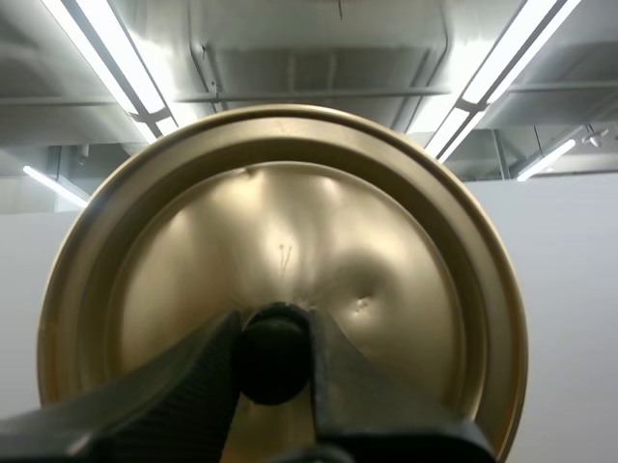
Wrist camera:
[request] Based on this photo, what's the distance between point <27, 41> and the gold lid at pixel <291, 213> in centimeters?
[reply] approx. 232.5 centimeters
[request] What's the depth to point <406, 122> in centimeters?
[reply] approx. 266.5 centimeters
[request] In terms of distance to the camera, which is greater: point <27, 41> or point <358, 168>?
[reply] point <27, 41>
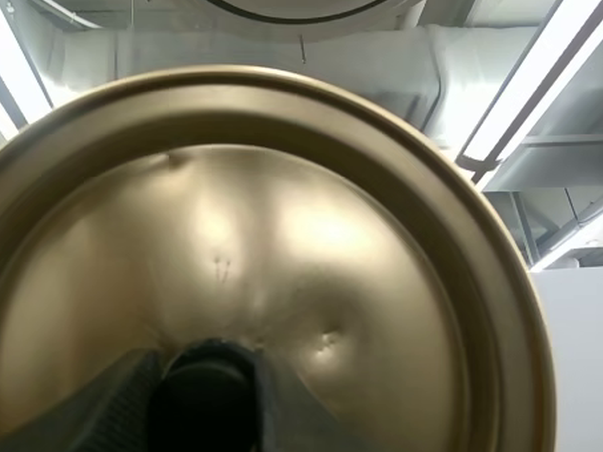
[request] Based on this photo, what's the distance between point <334, 221> and the round golden metal lid at pixel <229, 216> in centimeters?
[reply] approx. 3.1 centimeters
[request] What's the depth to the round golden metal lid at pixel <229, 216> in centimeters?
[reply] approx. 15.3 centimeters
[request] In terms of distance to the camera, which is greater: point <334, 221> or point <200, 400>?
[reply] point <334, 221>
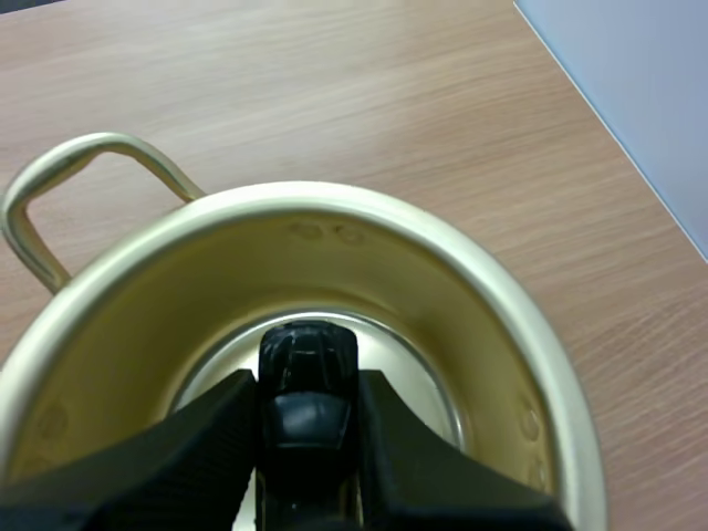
[request] Based on this photo, what's the distance between the small black car at pixel <308, 371> and point <403, 273> in centimeters?
[reply] approx. 5.7 centimeters
[request] What's the depth to the small black car at pixel <308, 371> in centimeters?
[reply] approx. 10.7 centimeters
[request] In terms of distance to the camera, which is greater: point <183, 251> or point <428, 464>?
[reply] point <183, 251>
